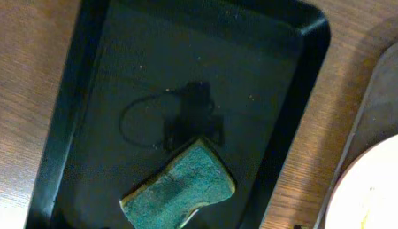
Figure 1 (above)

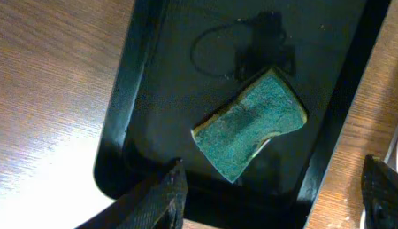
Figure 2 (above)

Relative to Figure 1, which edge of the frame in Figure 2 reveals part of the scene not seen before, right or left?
Left.
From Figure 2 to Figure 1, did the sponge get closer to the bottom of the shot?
Yes.
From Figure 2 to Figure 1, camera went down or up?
Up.
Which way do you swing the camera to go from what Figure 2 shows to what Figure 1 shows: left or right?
Right.
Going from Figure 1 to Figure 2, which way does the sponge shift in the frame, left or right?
Right.
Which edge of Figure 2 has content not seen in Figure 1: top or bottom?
Bottom.
